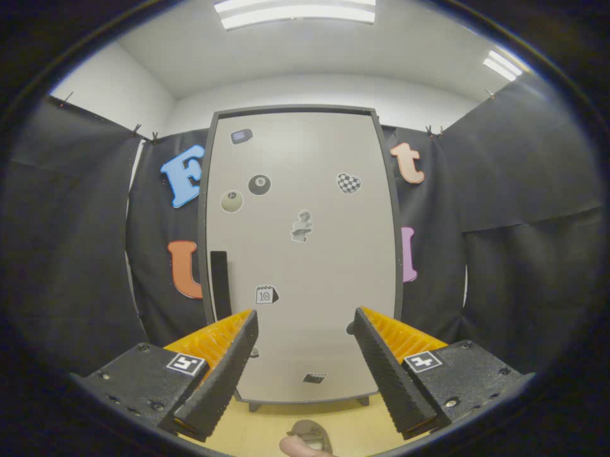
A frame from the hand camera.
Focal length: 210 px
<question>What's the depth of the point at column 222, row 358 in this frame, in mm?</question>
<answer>77 mm.</answer>
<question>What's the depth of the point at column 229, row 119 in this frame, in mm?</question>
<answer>399 mm.</answer>
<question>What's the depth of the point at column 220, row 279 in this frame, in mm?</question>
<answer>336 mm.</answer>
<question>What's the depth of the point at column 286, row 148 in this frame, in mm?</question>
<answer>387 mm.</answer>
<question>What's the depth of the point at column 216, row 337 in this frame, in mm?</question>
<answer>95 mm.</answer>
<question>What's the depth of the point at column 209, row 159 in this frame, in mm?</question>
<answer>381 mm.</answer>
